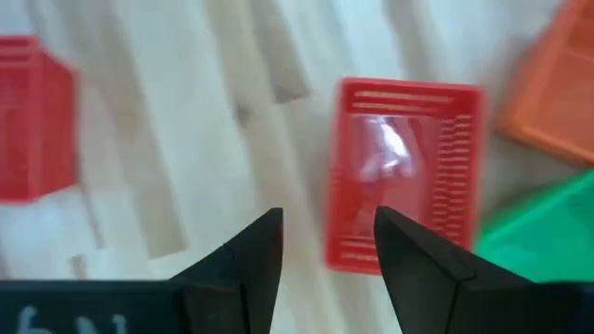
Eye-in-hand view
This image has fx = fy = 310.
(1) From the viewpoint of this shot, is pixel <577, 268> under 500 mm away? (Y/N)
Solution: Y
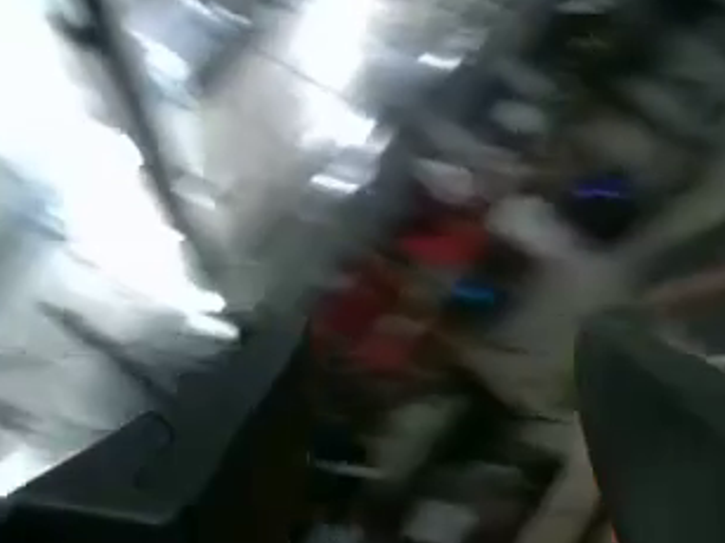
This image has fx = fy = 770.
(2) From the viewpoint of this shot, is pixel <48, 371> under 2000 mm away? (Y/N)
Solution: N
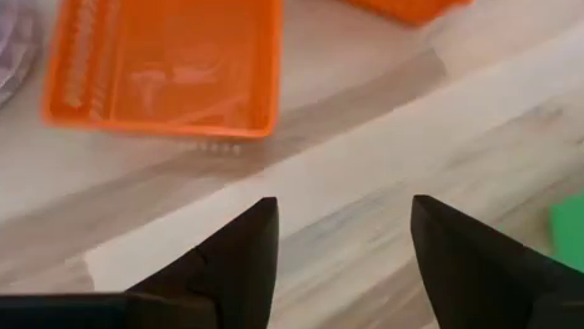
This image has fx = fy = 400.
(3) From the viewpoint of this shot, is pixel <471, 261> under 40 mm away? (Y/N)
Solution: N
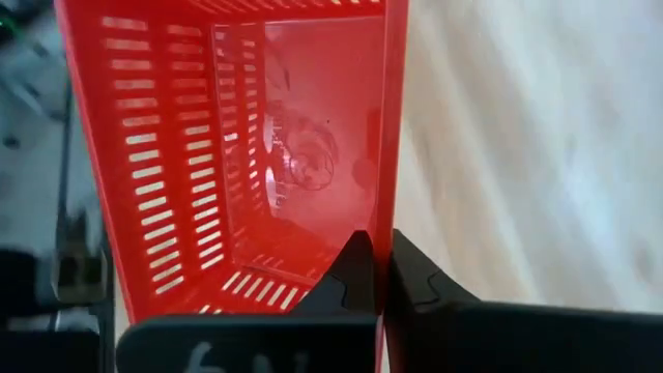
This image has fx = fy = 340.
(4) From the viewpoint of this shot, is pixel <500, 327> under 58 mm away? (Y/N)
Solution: Y
